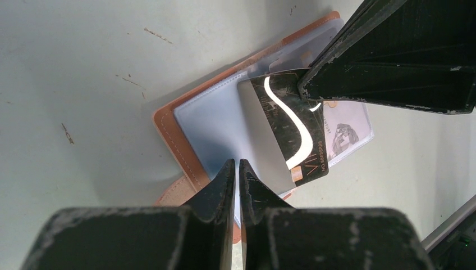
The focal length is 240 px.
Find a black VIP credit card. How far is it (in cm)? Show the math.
Position in the image: (294, 115)
Opposite edges: (273, 133), (322, 112)
Apparent span = sqrt((322 - 273)**2 + (133 - 112)**2) = 53 px
True span ~ 3.7 cm
Distance from the camera = focal length * true span / apparent span = 240 * 3.7 / 53 = 16.8 cm
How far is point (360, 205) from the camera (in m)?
0.23
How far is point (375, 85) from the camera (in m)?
0.13
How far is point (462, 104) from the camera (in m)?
0.11
